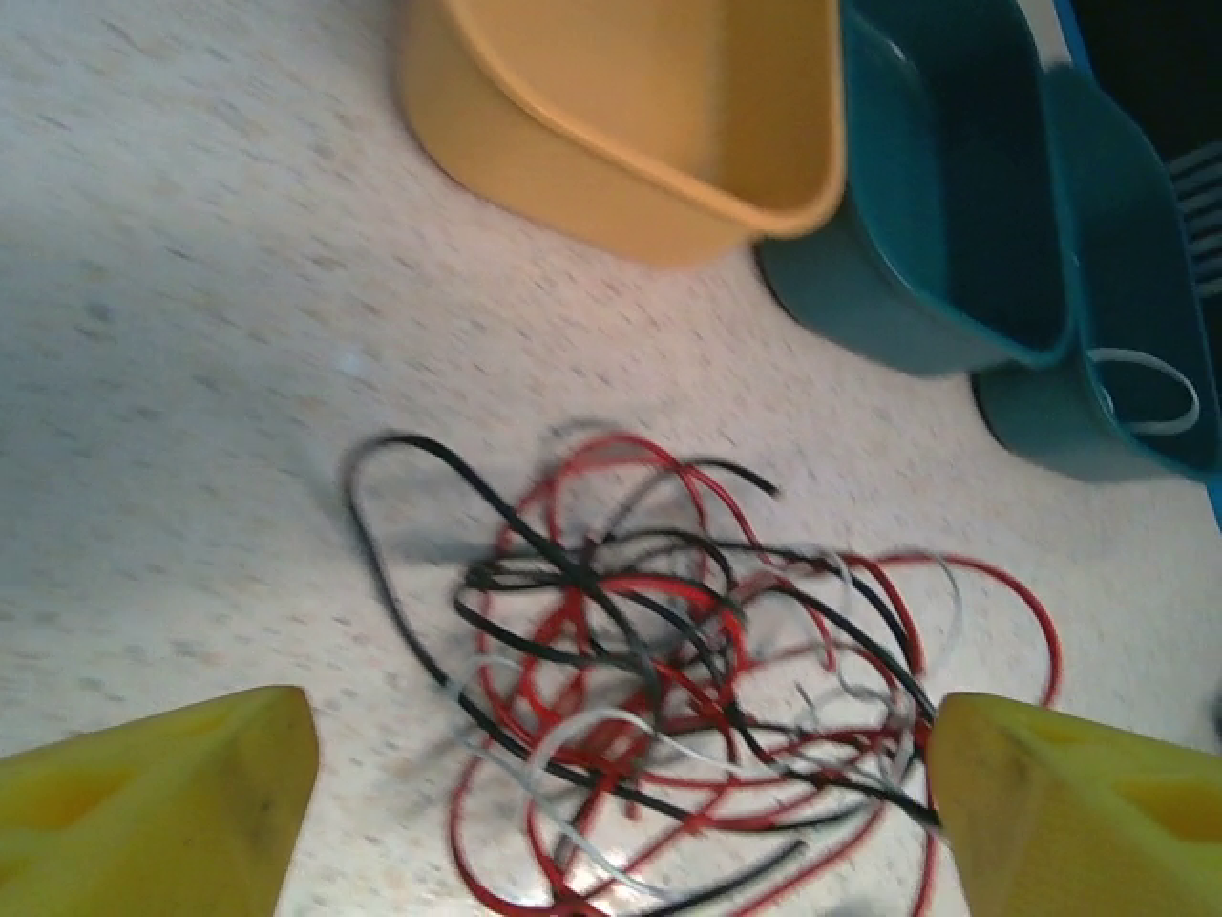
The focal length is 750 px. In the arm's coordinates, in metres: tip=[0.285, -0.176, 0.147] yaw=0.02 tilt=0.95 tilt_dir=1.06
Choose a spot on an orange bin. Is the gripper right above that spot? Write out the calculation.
Orange bin: at (669, 132)
Where the gripper would land: (336, 707)
Error right in the picture ≈ 0.112 m
Error up in the picture ≈ 0.236 m
Picture right, in the arm's axes = (cos(yaw), sin(yaw)) = (cos(0.02), sin(0.02)) = (1.000, 0.020)
Picture up, in the arm's axes = (-sin(yaw), cos(yaw)) = (-0.020, 1.000)
Move = error right × picture right + error up × picture up = 0.112 × (1.000, 0.020) + 0.236 × (-0.020, 1.000) = (0.107, 0.238) m
New position = tip + move = (0.285, -0.176) + (0.107, 0.238) = (0.392, 0.062) m
Distance to move = √(0.107² + 0.238²) = 0.261 m
Lined up (within 0.02 m)? 0.261 ≥ 0.02, so no
